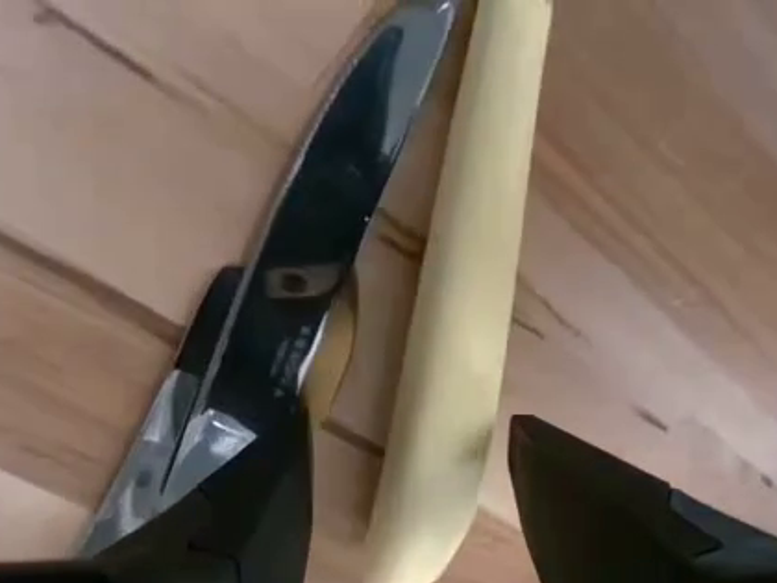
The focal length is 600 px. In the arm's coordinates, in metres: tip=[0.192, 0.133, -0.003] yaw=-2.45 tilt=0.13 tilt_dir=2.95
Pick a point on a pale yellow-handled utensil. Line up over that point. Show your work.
Pale yellow-handled utensil: at (456, 317)
Spot straight below the gripper: (428, 434)
Error right in the image ≈ 0.004 m
Error up in the image ≈ 0.023 m
Image right, in the arm's axes = (cos(yaw), sin(yaw)) = (cos(-2.45), sin(-2.45)) = (-0.770, -0.638)
Image up, in the arm's axes = (-sin(yaw), cos(yaw)) = (0.638, -0.770)
Move = error right * image right + error up * image up = 0.004 * (-0.770, -0.638) + 0.023 * (0.638, -0.770) = (0.012, -0.020) m
Target = tip + move = (0.192, 0.133) + (0.012, -0.020) = (0.204, 0.113) m
Distance to move = sqrt(0.012^2 + (-0.020)^2) = 0.023 m
Lined up before moving (within 0.02 m)? 0.023 >= 0.02, so no
